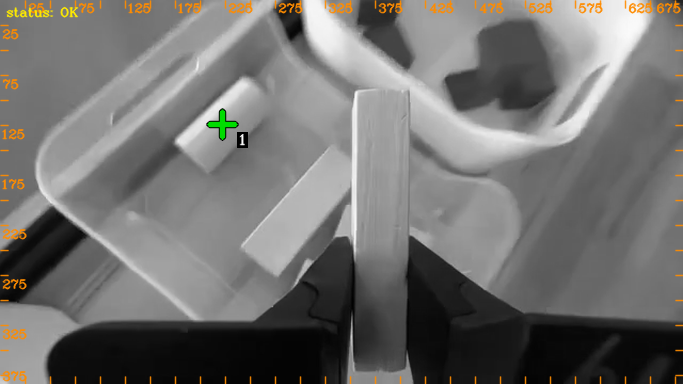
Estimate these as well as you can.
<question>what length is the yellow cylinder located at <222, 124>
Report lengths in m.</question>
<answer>0.065 m</answer>
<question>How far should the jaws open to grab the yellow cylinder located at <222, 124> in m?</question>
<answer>0.031 m</answer>
